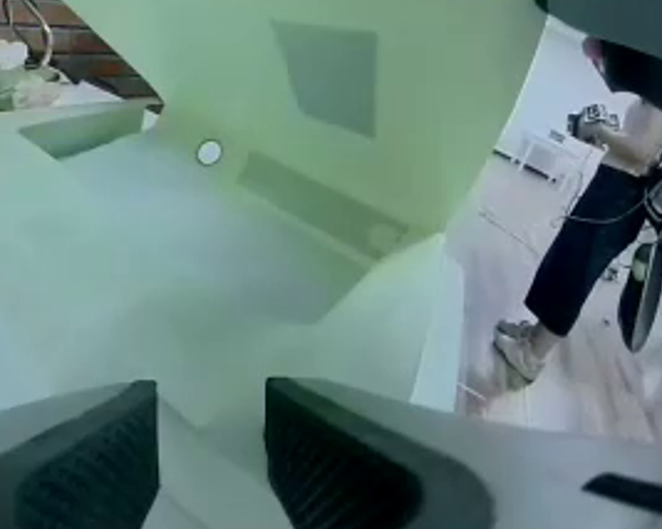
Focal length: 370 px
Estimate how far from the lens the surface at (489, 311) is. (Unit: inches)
84.7 inches

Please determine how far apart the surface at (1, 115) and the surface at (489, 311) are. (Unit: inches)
90.2 inches

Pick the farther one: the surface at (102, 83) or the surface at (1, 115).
the surface at (102, 83)

